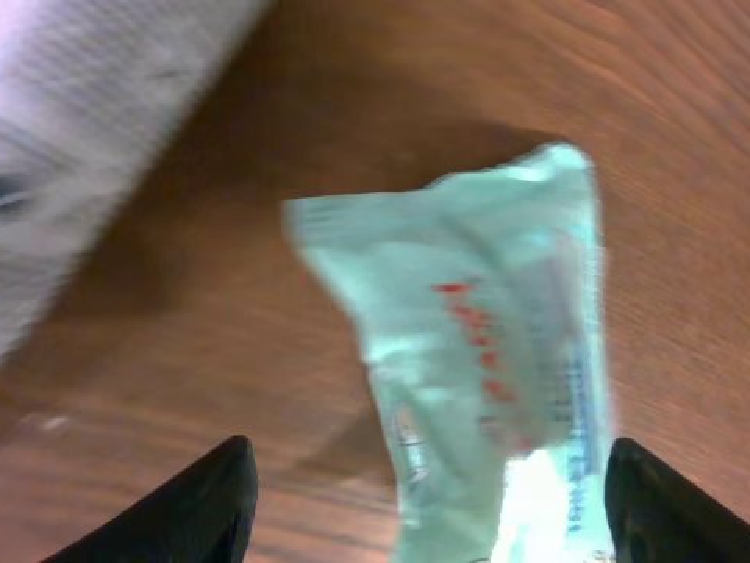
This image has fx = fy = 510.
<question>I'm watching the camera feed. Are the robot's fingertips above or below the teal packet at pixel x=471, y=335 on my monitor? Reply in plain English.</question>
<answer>The robot's fingertips appear below the teal packet at pixel x=471, y=335 in the 2D image.</answer>
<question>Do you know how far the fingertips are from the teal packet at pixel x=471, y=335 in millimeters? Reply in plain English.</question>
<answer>Looks like 48mm.</answer>
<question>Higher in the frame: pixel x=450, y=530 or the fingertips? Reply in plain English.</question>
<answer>The fingertips are higher in the frame.</answer>
